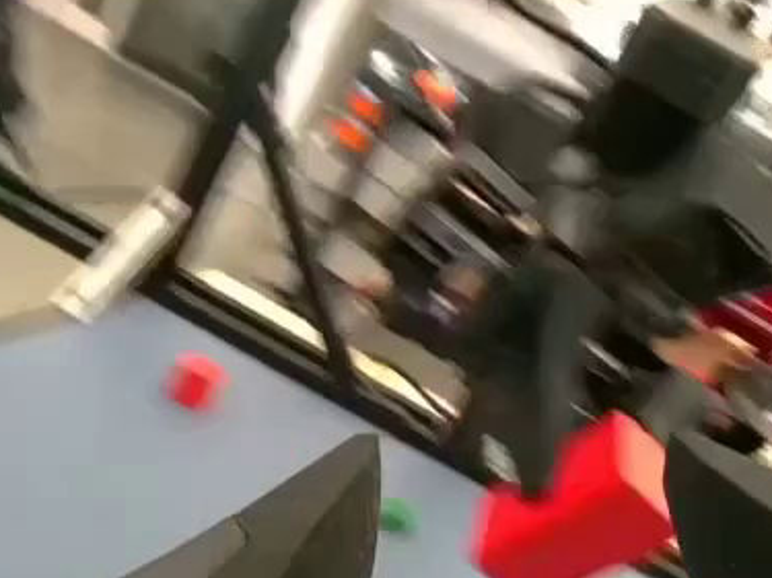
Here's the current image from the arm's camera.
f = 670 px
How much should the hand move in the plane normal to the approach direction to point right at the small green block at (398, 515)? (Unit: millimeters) It's 56 mm to the left and 243 mm down in the gripper's frame.
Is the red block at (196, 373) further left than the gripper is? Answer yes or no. Yes
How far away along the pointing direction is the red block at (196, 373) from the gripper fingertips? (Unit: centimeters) About 36.7 cm along the axis.
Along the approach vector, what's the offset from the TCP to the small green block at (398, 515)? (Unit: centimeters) Roughly 33.0 cm.
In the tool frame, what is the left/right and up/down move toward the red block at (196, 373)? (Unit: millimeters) The alignment correction needed for the red block at (196, 373) in the tool frame is 209 mm to the left and 142 mm down.
